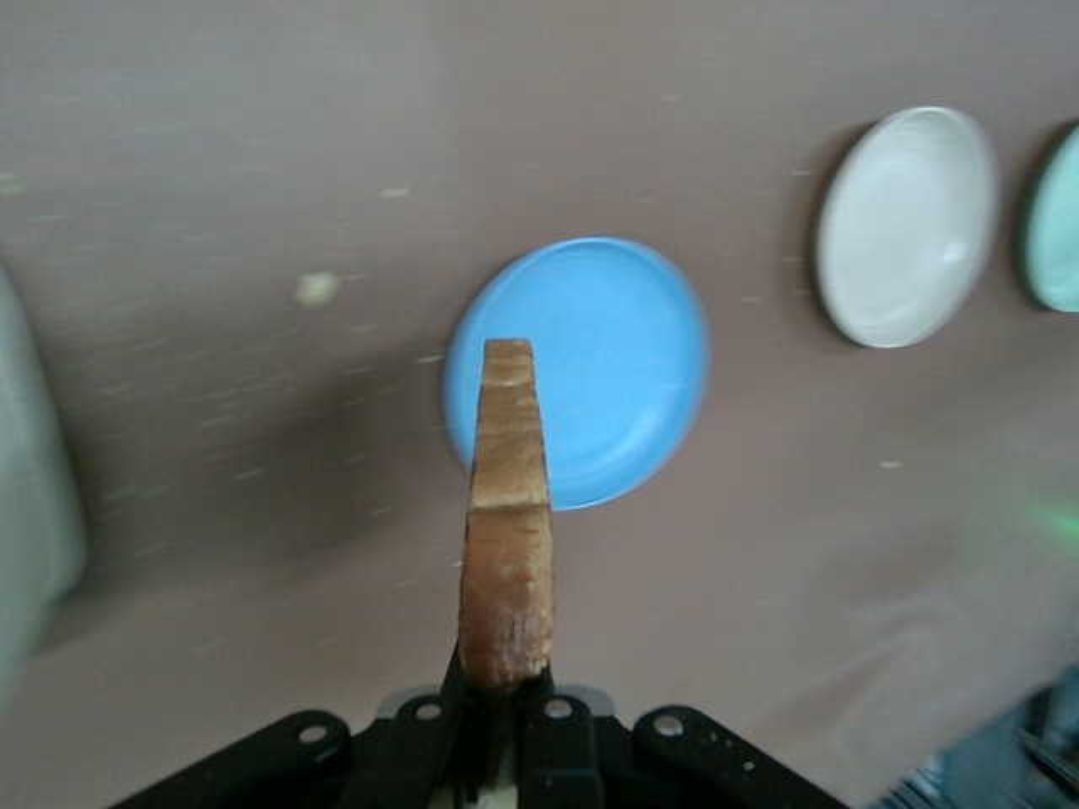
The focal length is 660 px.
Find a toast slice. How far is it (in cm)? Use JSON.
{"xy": [506, 506], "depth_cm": 13.4}
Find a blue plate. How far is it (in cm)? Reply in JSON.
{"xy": [624, 373], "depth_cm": 50.1}
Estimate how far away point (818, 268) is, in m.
0.53
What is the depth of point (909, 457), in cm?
68.2
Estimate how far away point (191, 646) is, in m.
0.43
